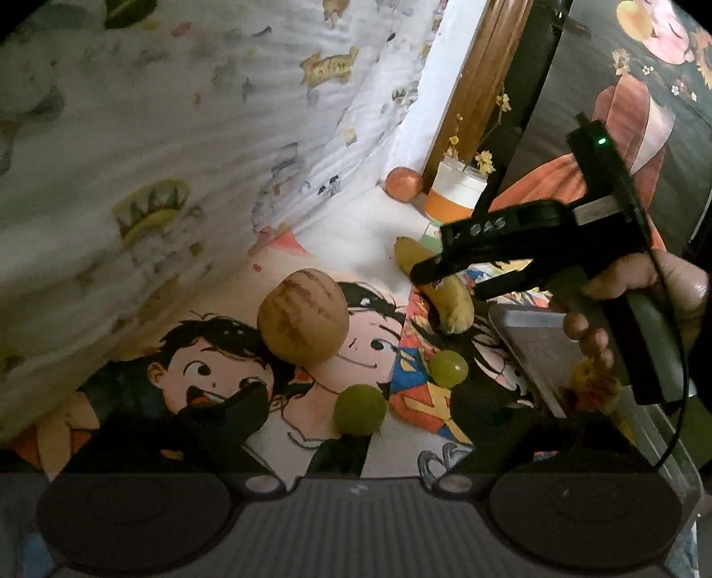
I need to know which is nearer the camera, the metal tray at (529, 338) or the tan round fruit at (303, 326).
tan round fruit
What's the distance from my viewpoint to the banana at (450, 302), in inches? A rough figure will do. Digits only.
10
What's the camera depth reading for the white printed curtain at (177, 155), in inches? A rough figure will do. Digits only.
4
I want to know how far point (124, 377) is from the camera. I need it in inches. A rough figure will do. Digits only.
5
